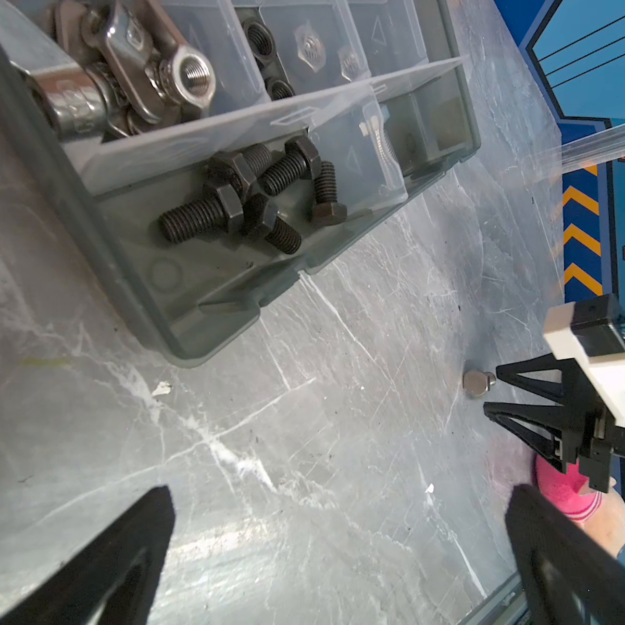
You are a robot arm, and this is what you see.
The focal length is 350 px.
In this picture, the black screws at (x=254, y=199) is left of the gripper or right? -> Left.
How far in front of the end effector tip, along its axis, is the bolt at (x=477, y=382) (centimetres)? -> 22.5 cm.
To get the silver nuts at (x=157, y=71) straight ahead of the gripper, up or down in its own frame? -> Up.
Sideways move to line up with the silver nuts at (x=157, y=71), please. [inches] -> Left: 2.8 in.
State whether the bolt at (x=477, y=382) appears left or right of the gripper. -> Right.
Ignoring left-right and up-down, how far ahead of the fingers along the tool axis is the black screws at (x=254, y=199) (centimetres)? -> 12.1 cm.
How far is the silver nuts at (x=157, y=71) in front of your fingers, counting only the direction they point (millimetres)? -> 100 mm.
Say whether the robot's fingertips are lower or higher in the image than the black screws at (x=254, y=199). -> Lower.
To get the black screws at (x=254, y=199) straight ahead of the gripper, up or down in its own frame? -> Up.
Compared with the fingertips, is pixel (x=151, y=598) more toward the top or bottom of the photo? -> Bottom.
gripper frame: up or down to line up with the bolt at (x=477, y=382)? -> Down.
